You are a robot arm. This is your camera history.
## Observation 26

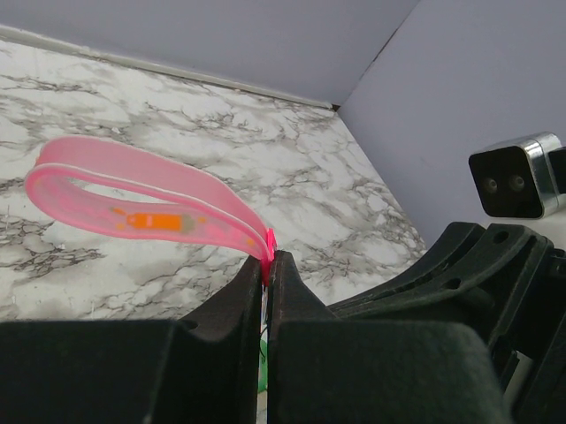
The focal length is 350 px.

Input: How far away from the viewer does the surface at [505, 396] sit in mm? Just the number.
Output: 138
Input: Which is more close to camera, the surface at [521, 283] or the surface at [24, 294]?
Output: surface at [521, 283]
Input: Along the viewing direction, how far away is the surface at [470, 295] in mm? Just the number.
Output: 148
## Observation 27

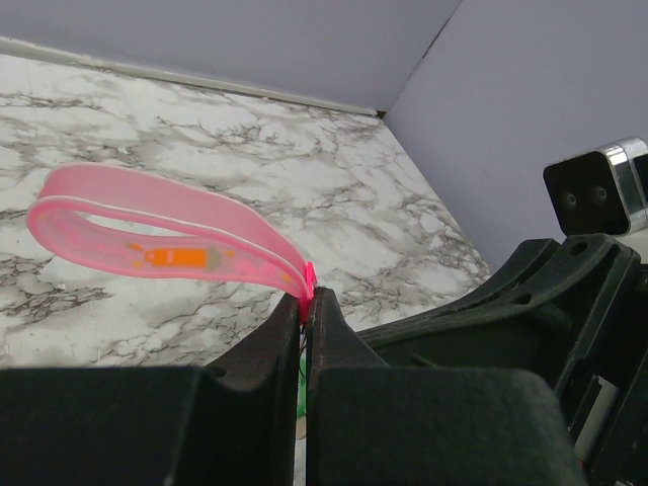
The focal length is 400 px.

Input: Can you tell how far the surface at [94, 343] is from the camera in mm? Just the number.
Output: 305
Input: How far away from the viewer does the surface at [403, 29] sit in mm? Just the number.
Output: 707
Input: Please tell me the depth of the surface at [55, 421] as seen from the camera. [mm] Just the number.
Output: 30
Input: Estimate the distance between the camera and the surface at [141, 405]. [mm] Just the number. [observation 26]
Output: 29
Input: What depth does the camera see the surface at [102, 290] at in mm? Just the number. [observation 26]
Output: 316
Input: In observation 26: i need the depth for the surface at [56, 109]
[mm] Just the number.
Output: 412
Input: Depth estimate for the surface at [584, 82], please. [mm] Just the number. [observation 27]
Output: 572
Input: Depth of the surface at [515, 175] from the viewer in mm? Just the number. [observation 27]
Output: 658
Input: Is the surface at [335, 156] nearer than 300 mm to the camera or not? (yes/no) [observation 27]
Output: no
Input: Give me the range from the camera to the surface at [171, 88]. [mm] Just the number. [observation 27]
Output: 551
